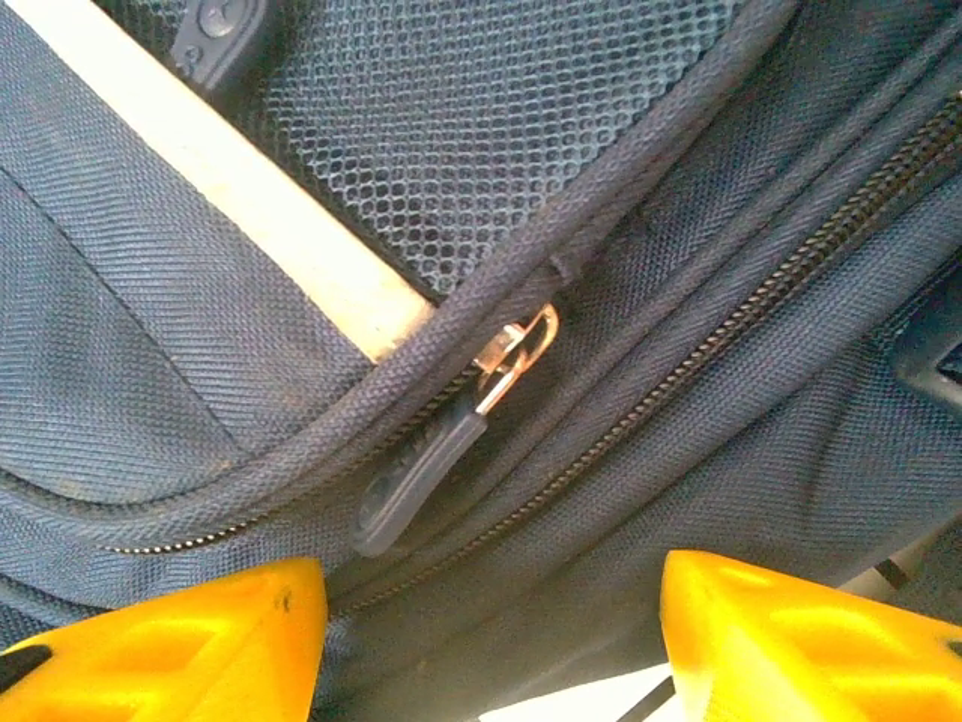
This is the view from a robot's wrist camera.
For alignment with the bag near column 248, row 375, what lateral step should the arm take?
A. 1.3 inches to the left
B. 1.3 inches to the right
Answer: A. 1.3 inches to the left
